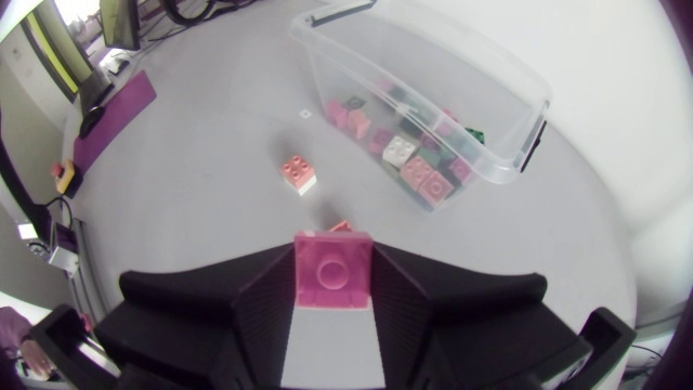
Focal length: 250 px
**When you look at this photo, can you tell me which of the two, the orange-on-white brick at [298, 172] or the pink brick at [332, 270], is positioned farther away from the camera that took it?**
the orange-on-white brick

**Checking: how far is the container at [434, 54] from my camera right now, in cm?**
30.1cm

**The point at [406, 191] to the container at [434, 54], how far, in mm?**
203mm

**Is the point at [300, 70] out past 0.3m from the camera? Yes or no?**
yes

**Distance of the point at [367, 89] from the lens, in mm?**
234mm

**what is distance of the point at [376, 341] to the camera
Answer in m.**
0.245m

